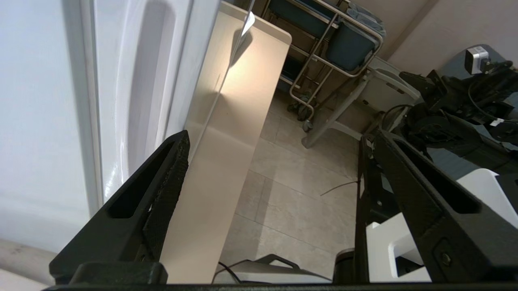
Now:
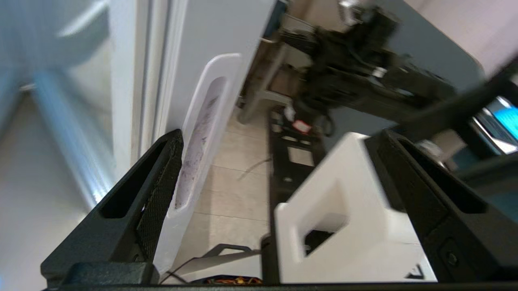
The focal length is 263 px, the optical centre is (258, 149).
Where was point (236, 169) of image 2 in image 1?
[293, 188]
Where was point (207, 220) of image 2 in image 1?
[259, 229]
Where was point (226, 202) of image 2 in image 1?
[279, 217]
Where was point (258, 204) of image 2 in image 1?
[308, 228]
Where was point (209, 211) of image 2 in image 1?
[262, 221]
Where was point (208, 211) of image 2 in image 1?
[261, 221]
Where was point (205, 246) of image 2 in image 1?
[254, 253]
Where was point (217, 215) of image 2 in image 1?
[268, 227]
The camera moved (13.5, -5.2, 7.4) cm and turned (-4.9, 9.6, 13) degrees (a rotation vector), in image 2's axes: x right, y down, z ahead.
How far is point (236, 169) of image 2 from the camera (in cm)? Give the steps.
Same point in image 1: (293, 188)
Lens distortion: small
Without the rotation = (293, 188) rotated by (4.9, -9.6, -13) degrees = (254, 161)
Shift in x = 254 - 236 = 18 px
Pixels from centre = 254 - 258 = -4 px
Depth = (focal length * move right - pixels from centre * move ahead) / shift = (263 * 13.5 - (-4) * 7.4) / 18 = (3550.5 - (-29.6)) / 18 = 3580.1 / 18 = 198.9 cm
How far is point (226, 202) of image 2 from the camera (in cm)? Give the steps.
Same point in image 1: (279, 217)
Lens distortion: small
Without the rotation = (279, 217) rotated by (4.9, -9.6, -13) degrees = (247, 192)
Shift in x = 247 - 226 = 21 px
Pixels from centre = 247 - 258 = -11 px
Depth = (focal length * move right - pixels from centre * move ahead) / shift = (263 * 13.5 - (-11) * 7.4) / 21 = (3550.5 - (-81.4)) / 21 = 3631.9 / 21 = 172.9 cm
